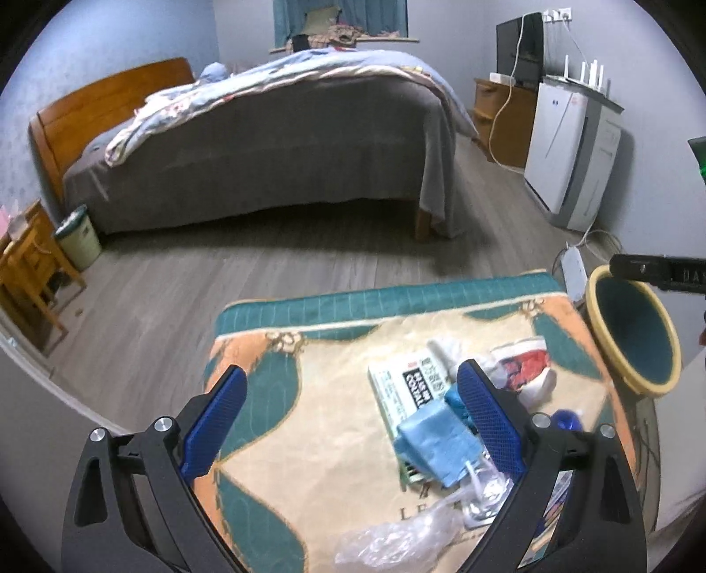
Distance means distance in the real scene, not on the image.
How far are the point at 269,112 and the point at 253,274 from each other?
47.2 cm

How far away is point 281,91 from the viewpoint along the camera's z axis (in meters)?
0.56

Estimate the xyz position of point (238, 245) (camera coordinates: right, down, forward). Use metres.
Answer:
(-0.392, -0.155, 0.860)

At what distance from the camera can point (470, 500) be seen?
0.572ft

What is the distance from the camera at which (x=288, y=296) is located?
0.69m

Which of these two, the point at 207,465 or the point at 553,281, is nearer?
the point at 207,465

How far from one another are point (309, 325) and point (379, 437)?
156mm

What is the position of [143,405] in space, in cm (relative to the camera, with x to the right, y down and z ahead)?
(-52.2, 28.5, 48.0)

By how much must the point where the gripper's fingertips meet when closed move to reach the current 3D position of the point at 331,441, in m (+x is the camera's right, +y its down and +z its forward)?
(-0.022, 0.115, 0.109)

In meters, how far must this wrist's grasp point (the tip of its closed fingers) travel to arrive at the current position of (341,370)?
0.17

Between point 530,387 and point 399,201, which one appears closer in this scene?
point 530,387

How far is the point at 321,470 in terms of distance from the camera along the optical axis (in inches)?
8.63

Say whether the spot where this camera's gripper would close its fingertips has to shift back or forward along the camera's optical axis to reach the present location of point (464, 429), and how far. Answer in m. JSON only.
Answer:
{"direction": "forward", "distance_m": 0.068}

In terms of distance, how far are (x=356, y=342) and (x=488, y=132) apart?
5.201 feet

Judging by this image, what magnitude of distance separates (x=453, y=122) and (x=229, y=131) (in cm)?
63.2

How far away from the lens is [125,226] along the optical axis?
0.95 m

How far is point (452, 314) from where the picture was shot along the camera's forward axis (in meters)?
0.33

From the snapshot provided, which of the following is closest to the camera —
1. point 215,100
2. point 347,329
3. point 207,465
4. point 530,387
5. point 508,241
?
point 207,465

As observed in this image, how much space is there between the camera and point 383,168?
2.136 ft

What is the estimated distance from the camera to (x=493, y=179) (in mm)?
1162

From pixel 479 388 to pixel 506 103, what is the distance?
5.345 ft

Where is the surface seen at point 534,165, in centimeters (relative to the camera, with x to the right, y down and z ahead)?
(84.5, -58.7, 96.7)

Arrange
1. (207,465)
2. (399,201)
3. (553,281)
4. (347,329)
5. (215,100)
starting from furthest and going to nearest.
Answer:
(399,201) → (215,100) → (553,281) → (347,329) → (207,465)

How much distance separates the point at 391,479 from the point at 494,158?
1.66m

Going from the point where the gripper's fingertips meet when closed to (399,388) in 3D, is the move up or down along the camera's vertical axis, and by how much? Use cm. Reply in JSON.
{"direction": "down", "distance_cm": 6.3}

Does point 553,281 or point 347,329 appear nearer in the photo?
point 347,329

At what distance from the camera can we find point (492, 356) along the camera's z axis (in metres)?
0.25
